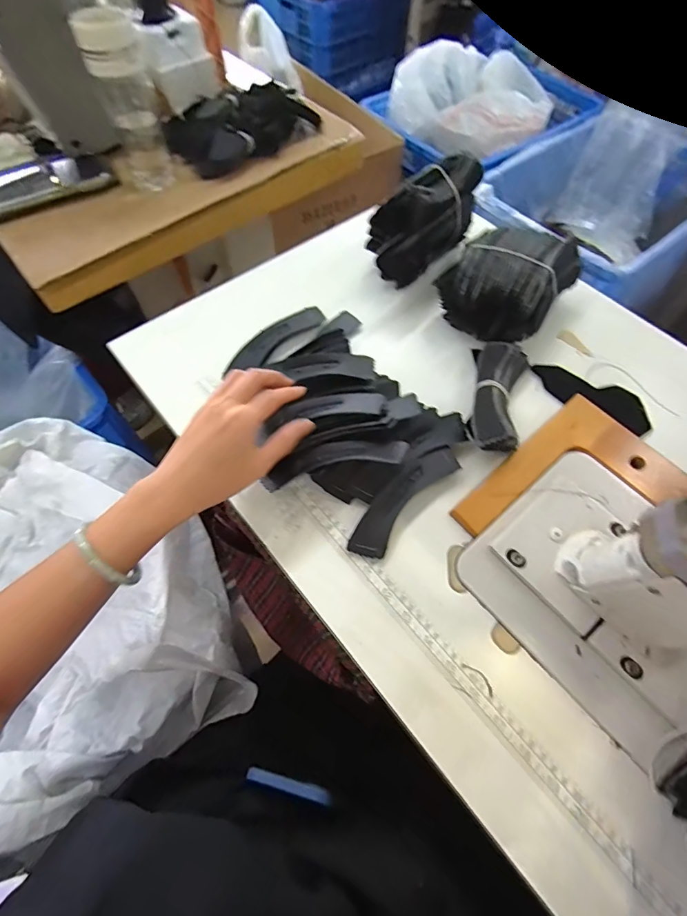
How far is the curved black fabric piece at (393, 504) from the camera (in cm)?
40.9
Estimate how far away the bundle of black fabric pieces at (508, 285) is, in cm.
50.9
